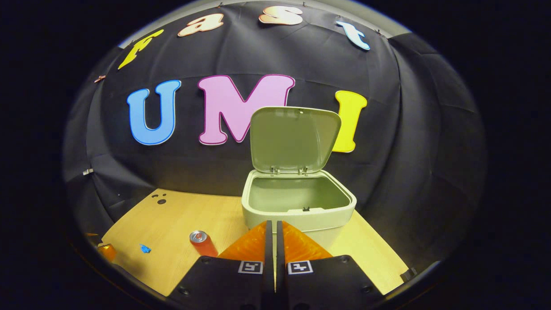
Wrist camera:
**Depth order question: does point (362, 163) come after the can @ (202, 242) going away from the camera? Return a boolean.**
True

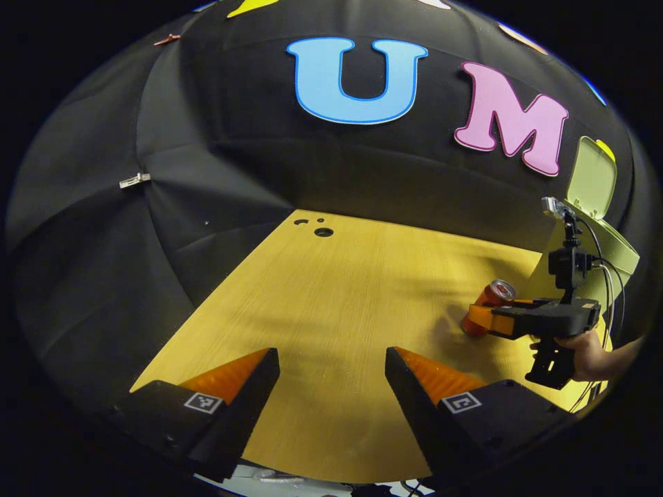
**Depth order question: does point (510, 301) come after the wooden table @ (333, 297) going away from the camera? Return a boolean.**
False

